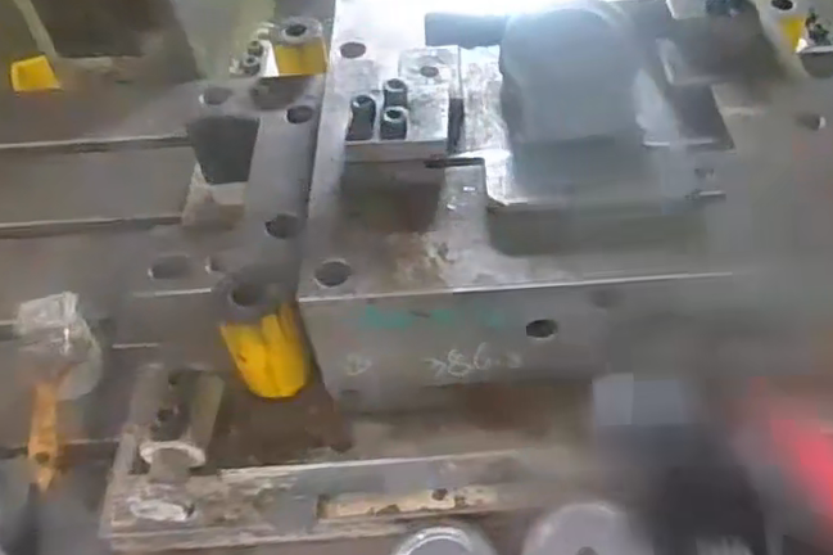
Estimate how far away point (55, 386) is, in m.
0.70
